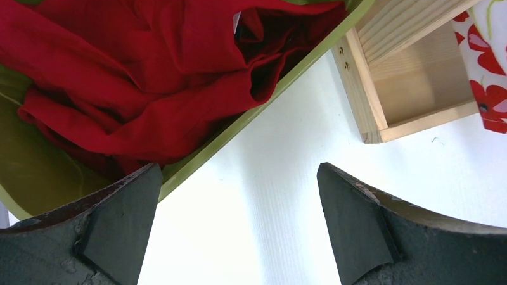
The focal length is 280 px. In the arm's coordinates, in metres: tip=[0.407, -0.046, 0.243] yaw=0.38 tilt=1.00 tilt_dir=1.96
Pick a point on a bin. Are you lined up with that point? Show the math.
Bin: at (37, 180)
Spot straight below the gripper: (242, 166)
Offset right in the picture ≈ -0.182 m
Offset up in the picture ≈ -0.011 m
Picture right, in the arm's axes = (cos(yaw), sin(yaw)) = (cos(0.38), sin(0.38)) = (0.929, 0.371)
Picture up, in the arm's axes = (-sin(yaw), cos(yaw)) = (-0.371, 0.929)
Move = offset right * picture right + offset up * picture up = -0.182 * (0.929, 0.371) + (-0.011) * (-0.371, 0.929) = (-0.165, -0.078) m
Target = tip + move = (0.407, -0.046) + (-0.165, -0.078) = (0.242, -0.124) m
Length of the move = sqrt((-0.165)^2 + (-0.078)^2) = 0.183 m
Lined up (within 0.02 m)? 0.183 >= 0.02, so no
